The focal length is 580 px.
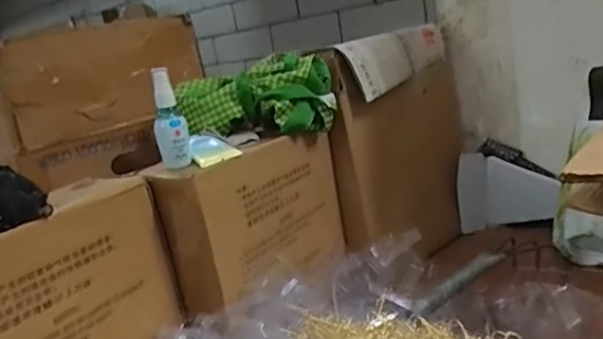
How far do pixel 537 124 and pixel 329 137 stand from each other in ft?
1.395

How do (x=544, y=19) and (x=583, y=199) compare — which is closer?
(x=583, y=199)

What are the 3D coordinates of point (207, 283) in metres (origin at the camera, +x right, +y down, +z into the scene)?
(-0.111, 0.135, 0.680)

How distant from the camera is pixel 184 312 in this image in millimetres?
708

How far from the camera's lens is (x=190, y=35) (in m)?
0.961

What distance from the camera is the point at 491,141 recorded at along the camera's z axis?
1.051 m

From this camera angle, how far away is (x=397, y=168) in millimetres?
934

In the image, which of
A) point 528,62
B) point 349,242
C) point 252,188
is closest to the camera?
point 252,188

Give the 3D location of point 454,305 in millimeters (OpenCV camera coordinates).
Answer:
(202, 180, 761)

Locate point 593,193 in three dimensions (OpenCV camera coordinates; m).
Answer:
(0.280, 0.023, 0.552)

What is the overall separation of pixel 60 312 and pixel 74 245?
0.068m

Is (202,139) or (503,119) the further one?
(503,119)

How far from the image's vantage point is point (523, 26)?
98.8cm

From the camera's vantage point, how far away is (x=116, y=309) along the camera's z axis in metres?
0.649

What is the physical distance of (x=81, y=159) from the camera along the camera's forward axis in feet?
2.780

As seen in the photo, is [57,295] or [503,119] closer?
[57,295]

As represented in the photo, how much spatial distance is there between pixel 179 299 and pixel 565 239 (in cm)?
55.9

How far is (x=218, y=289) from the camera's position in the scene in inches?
26.76

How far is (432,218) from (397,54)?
0.962ft

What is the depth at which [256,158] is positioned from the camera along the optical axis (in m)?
0.745

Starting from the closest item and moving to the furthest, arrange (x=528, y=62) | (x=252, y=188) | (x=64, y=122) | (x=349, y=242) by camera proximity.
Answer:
1. (x=252, y=188)
2. (x=64, y=122)
3. (x=349, y=242)
4. (x=528, y=62)

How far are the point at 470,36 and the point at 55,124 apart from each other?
72.6 cm

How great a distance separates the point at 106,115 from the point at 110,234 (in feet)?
0.893
